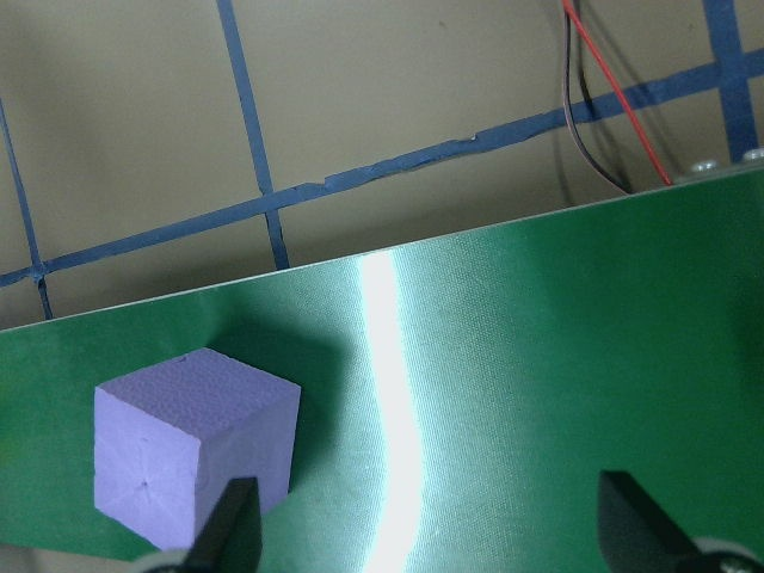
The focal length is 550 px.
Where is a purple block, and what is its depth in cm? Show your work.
Position in the image: (197, 420)
Opposite edges: (94, 449), (291, 449)
Apparent size = 291 - 94 = 197 px
Actual size ≈ 8.6 cm
Distance from the camera = focal length * actual size / apparent size = 550 * 8.6 / 197 = 24.0 cm
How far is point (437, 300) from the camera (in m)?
0.216
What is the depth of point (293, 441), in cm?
25.6
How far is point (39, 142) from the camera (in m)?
0.424
